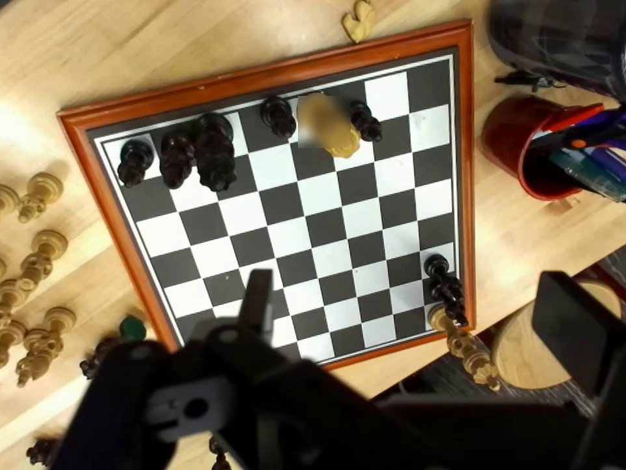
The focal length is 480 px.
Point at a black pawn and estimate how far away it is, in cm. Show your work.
Position in the image: (446, 289)
Opposite edges: (437, 254), (454, 325)
Apparent span = sqrt((454 - 437)**2 + (325 - 254)**2) = 73 px
Physical span ~ 8.0 cm
Depth = focal length * physical span / apparent span = 480 * 8.0 / 73 = 52.6 cm
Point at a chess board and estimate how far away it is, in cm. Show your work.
Position in the image: (339, 222)
Opposite edges: (123, 255), (471, 176)
Apparent span = sqrt((471 - 123)**2 + (255 - 176)**2) = 357 px
Physical span ~ 36.4 cm
Depth = focal length * physical span / apparent span = 480 * 36.4 / 357 = 48.9 cm
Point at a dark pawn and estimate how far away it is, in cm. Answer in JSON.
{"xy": [275, 109], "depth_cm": 41.4}
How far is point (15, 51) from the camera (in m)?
0.388
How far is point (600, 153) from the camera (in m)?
0.438
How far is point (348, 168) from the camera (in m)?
0.469
